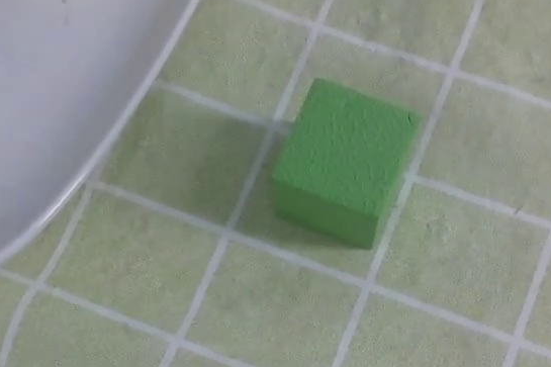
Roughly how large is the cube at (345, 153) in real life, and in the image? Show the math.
True span ≈ 4.4 cm
Edges: (316, 230), (367, 96)
Apparent span = √((367 − 316)² + (230 − 96)²) = 143 px
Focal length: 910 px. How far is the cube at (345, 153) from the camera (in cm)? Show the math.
Depth = focal length × true span ÷ apparent span = 910 × 4.4 ÷ 143 = 28.0 cm
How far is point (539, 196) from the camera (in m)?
0.295
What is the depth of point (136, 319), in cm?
28.8
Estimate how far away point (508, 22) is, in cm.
31.3
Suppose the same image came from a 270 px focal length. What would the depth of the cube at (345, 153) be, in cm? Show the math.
Depth = focal length × true span ÷ apparent span = 270 × 4.4 ÷ 143 = 8.3 cm
